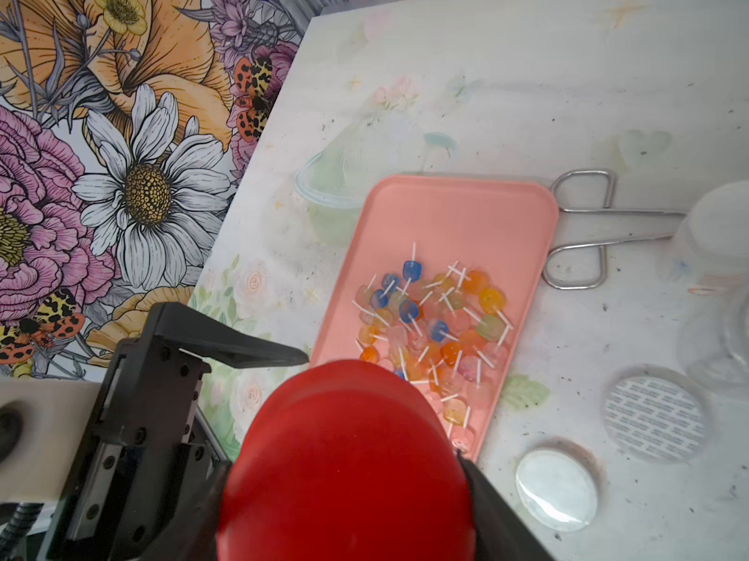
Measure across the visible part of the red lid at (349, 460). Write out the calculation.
Real size: about 5.6 cm
Edges: (238, 460), (457, 460)
Size in the image = 457 - 238 = 219 px
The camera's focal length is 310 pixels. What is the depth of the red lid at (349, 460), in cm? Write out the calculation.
Distance from the camera = focal length * real size / size in the image = 310 * 5.6 / 219 = 7.9 cm
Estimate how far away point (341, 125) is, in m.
0.504
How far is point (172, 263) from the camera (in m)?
0.647
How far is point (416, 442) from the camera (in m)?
0.077
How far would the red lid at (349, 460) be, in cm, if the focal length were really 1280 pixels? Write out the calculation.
Distance from the camera = focal length * real size / size in the image = 1280 * 5.6 / 219 = 32.7 cm
